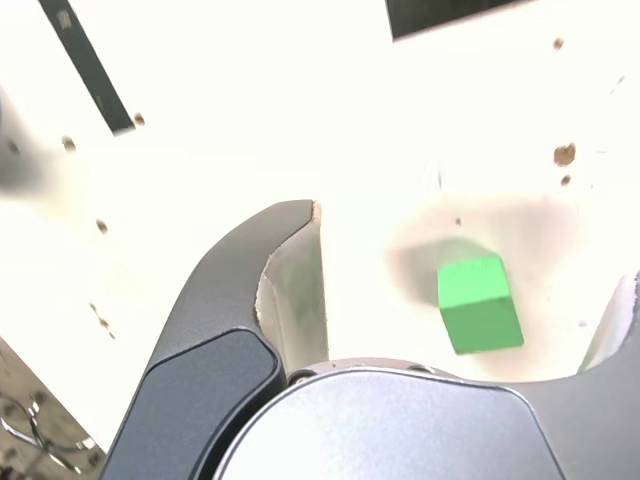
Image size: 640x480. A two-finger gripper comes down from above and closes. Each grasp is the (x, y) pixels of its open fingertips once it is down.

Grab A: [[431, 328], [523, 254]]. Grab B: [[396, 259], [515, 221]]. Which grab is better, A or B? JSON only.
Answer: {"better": "A", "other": "misses"}

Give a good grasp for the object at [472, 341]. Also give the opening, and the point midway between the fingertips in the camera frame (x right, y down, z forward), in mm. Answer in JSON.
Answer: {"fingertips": [[427, 304], [528, 285]], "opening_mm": 63, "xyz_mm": [103, 36, 253]}

